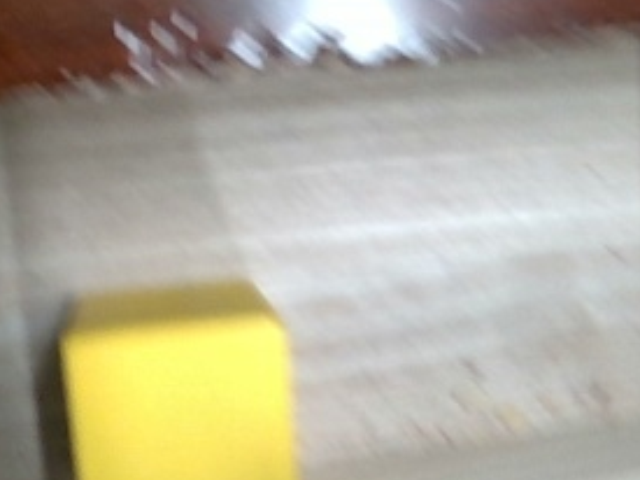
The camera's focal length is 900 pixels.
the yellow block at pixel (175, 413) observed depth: 206 mm.
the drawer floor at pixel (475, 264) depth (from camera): 262 mm.
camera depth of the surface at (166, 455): 207 mm.
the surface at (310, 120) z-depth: 246 mm.
